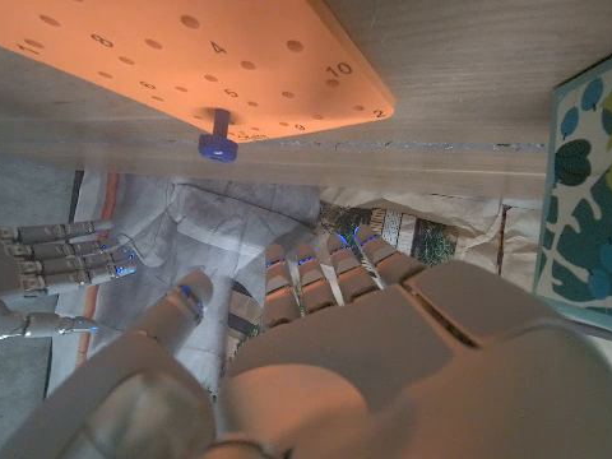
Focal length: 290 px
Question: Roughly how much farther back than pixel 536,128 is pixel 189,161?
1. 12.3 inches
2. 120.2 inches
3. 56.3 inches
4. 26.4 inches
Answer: 1. 12.3 inches

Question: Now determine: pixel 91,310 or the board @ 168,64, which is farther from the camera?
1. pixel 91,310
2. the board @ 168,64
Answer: 1. pixel 91,310

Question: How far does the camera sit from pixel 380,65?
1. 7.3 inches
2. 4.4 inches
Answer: 1. 7.3 inches

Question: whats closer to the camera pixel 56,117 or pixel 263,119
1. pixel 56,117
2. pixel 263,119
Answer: 2. pixel 263,119

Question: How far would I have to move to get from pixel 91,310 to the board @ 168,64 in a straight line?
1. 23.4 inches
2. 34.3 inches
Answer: 2. 34.3 inches

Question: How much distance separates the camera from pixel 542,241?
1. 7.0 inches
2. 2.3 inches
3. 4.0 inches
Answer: 1. 7.0 inches

